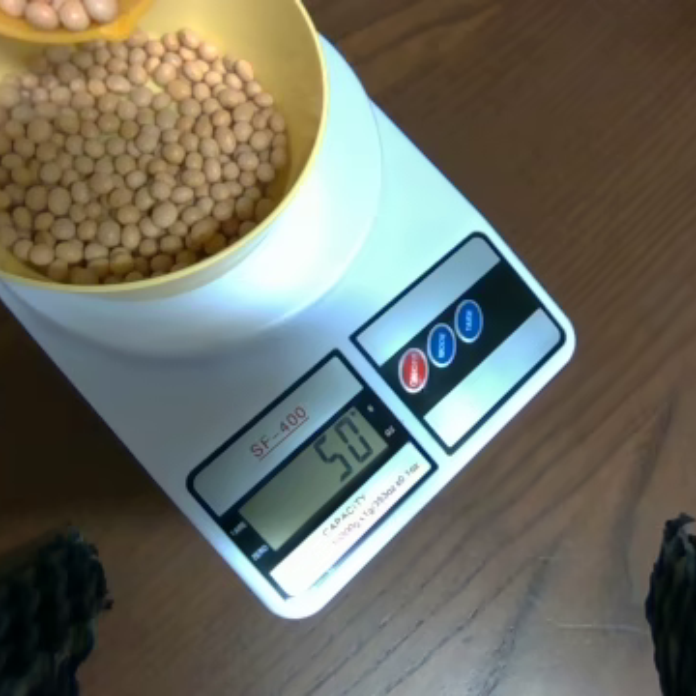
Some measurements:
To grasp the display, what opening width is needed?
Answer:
2 cm
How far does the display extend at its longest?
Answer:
5 cm
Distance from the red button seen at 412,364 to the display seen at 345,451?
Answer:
4 cm
